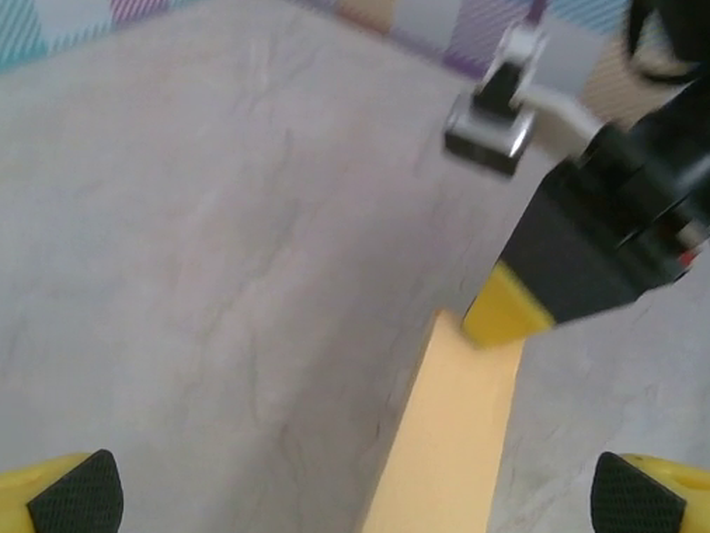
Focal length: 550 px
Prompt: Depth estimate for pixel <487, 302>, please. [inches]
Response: 9.4 in

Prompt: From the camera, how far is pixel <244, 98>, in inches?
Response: 21.4 in

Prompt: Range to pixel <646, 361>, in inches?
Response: 15.6 in

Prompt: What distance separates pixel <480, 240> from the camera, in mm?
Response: 458 mm

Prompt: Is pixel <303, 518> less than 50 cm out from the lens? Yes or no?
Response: yes

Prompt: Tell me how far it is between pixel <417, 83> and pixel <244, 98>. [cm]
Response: 19.9 cm

